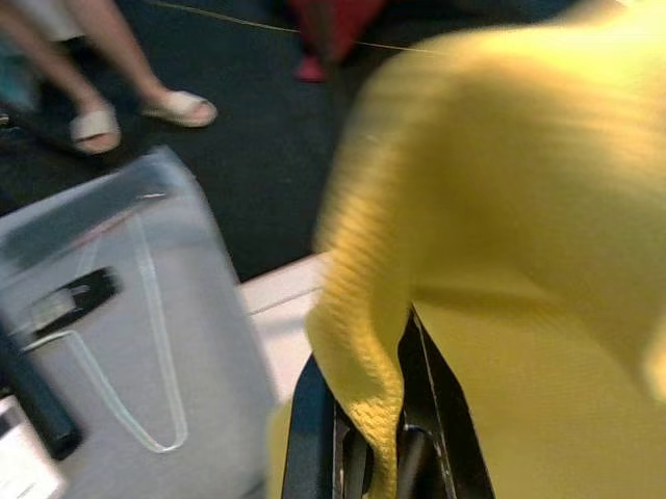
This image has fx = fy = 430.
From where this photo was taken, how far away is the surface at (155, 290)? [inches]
Roughly 21.5 in.
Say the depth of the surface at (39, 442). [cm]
Roughly 42.8 cm.
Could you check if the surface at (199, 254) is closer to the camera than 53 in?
Yes.
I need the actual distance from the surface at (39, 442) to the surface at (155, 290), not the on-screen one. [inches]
Roughly 7.8 in.
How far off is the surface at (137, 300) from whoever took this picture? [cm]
Roughly 53.7 cm.
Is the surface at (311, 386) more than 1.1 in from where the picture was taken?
Yes.
